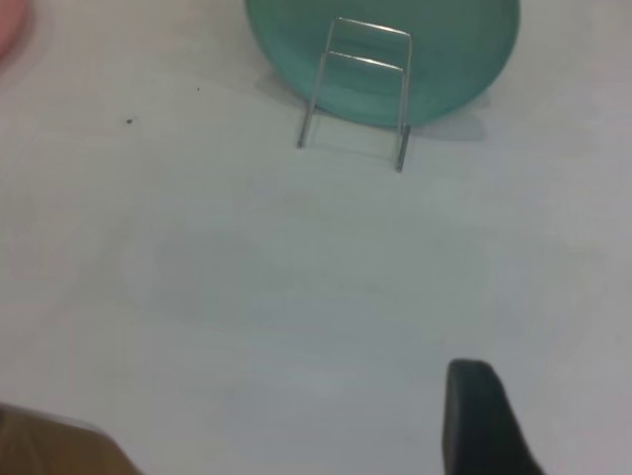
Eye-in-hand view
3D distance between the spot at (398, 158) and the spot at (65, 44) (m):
0.317
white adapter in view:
no
